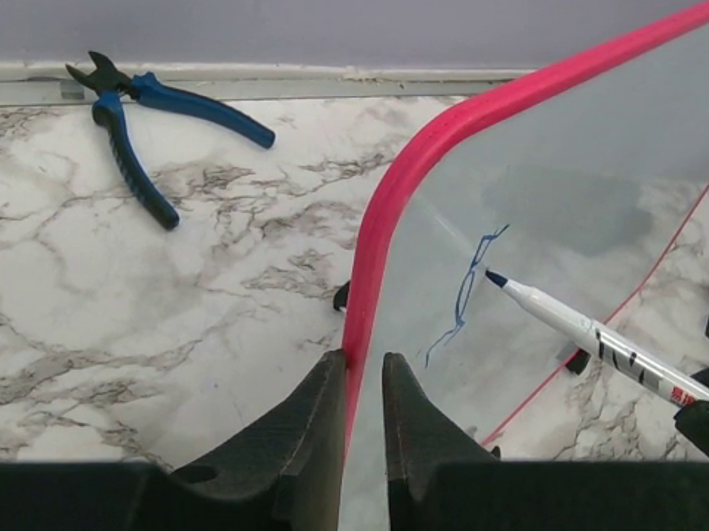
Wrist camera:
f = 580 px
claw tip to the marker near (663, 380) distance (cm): 9.6
